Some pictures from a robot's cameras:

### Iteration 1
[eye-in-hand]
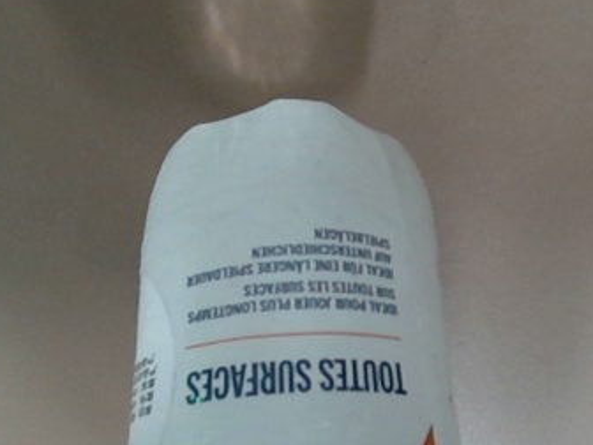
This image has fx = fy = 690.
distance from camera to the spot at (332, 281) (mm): 133
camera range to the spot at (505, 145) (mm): 247
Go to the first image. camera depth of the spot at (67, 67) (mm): 237

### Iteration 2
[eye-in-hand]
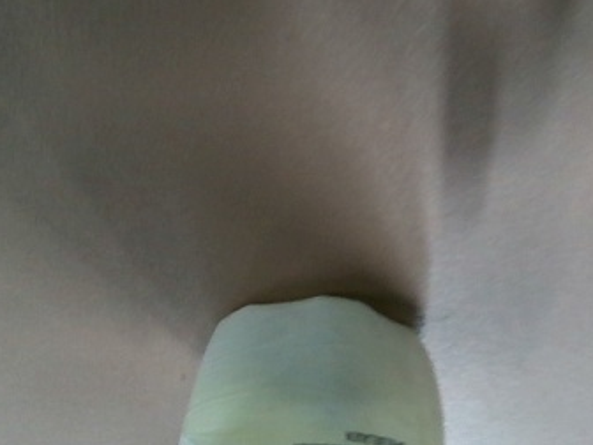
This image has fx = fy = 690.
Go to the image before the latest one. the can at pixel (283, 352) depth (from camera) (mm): 125
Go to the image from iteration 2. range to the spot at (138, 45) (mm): 129
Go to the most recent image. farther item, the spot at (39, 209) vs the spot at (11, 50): spot at (39, 209)
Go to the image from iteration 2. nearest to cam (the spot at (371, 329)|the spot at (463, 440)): spot at (371, 329)
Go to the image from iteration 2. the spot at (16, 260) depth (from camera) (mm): 187
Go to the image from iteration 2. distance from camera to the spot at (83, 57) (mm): 132
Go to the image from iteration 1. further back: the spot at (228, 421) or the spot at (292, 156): spot at (292, 156)
